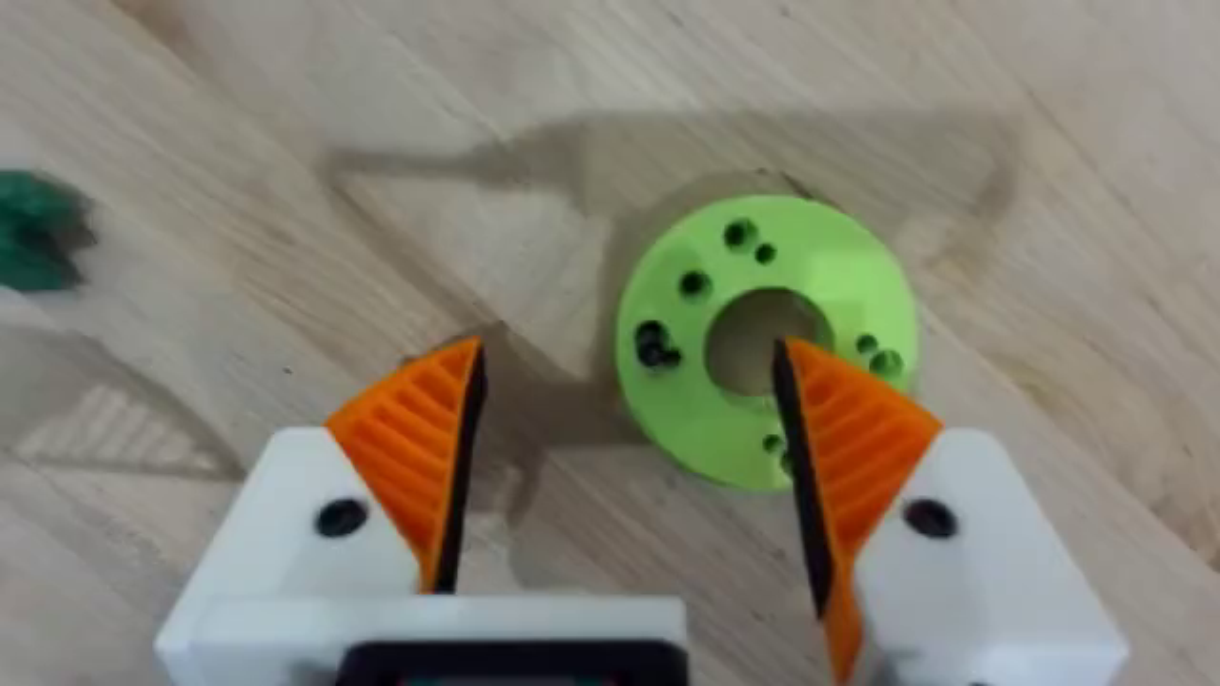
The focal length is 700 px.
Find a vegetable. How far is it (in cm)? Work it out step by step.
Position in the image: (29, 227)
Endpoints: (42, 176), (42, 288)
Span in the image = 288 - 176 = 112 px
True span: about 3.3 cm
Distance = focal length * true span / span in the image = 700 * 3.3 / 112 = 20.6 cm
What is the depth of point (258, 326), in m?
0.22
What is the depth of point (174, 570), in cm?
23.5
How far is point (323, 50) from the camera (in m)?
0.20
